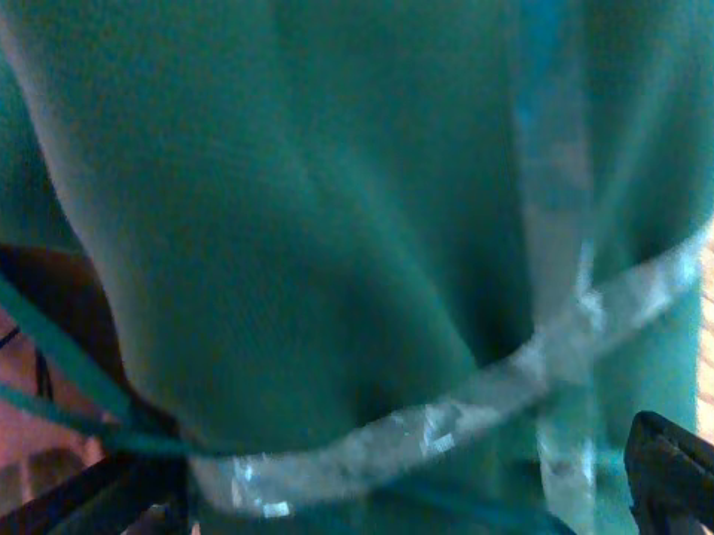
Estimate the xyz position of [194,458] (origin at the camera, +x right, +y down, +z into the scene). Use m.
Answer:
(-0.028, 0.033, 0.085)

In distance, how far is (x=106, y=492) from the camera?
7.0 cm

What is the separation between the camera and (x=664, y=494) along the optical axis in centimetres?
7.6

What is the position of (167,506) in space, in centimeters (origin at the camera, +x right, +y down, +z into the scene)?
(-3.2, 4.1, 8.6)

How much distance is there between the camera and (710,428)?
17.4 centimetres

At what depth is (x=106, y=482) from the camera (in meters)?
0.071

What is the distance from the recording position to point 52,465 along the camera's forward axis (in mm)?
86

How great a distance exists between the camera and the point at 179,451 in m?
0.090

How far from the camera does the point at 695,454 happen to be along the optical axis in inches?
2.73

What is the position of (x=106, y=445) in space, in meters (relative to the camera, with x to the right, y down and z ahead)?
(-0.045, 0.032, 0.091)

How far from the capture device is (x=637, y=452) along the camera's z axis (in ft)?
0.282

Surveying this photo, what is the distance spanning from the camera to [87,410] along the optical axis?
9.0 cm
